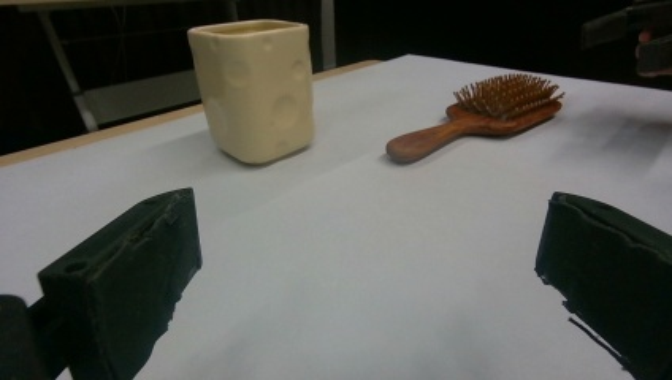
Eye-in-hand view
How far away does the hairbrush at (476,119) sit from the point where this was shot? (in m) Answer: Depth: 0.36m.
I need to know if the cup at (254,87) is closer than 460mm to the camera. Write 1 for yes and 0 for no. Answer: 1
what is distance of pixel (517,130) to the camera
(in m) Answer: It's roughly 0.37m from the lens.
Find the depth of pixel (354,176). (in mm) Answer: I'd estimate 294mm.
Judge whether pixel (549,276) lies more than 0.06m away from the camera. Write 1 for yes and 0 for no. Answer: 1
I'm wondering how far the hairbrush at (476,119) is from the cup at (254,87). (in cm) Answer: Roughly 23cm.
